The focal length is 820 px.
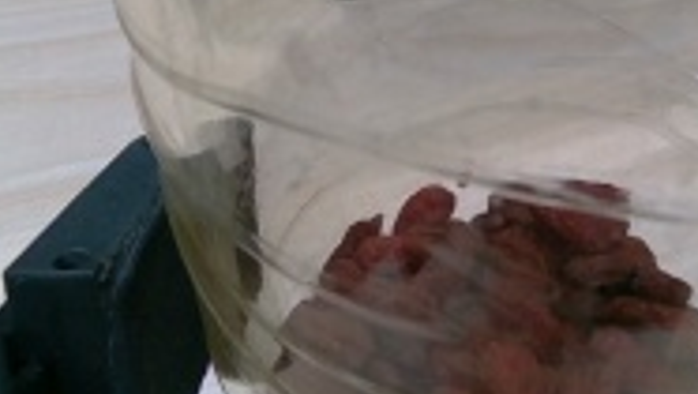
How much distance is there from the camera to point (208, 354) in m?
0.096

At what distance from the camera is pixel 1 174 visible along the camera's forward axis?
219mm

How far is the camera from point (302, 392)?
3.02 inches

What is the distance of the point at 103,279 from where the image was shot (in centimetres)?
7.2

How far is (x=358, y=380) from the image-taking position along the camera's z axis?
72mm

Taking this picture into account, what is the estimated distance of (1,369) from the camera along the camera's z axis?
6.7 cm

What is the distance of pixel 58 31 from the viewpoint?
0.264 metres
